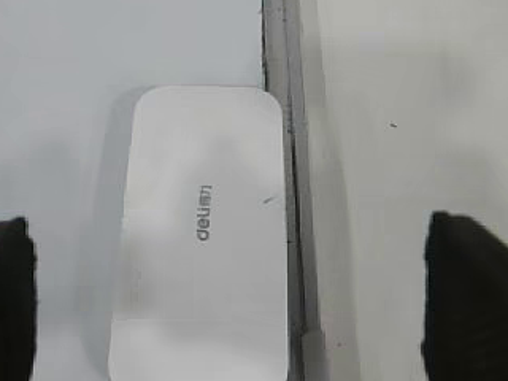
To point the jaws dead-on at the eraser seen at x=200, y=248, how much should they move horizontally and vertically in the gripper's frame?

left by 0.8 centimeters, down by 9.2 centimeters

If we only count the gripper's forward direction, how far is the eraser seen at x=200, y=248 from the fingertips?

13.7 centimeters

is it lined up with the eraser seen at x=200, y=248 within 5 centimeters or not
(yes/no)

no

